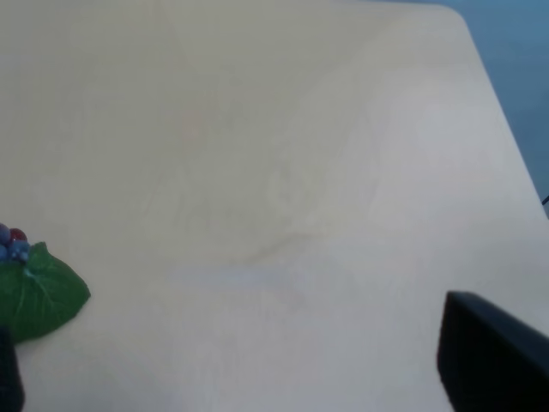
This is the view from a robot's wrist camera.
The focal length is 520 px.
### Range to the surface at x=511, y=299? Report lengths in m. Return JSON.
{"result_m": 0.410}

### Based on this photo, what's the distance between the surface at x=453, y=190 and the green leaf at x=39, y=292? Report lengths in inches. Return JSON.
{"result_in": 13.4}

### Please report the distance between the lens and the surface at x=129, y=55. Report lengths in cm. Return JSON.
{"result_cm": 53.3}

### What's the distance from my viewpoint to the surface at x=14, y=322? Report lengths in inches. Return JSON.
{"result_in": 13.4}

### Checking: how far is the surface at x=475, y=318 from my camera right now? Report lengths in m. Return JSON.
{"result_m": 0.109}

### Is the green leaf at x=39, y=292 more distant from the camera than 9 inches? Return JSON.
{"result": true}

